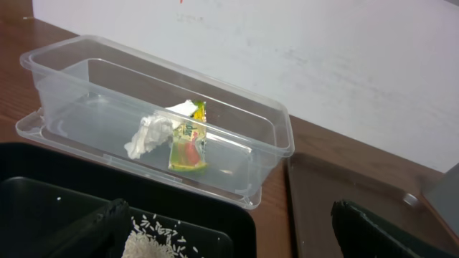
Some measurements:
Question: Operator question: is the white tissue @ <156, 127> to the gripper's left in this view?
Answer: Yes

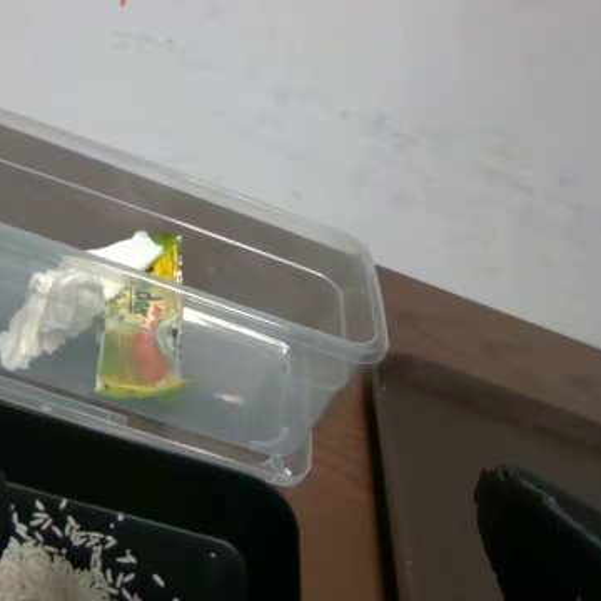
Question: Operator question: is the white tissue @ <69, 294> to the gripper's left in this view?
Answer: Yes

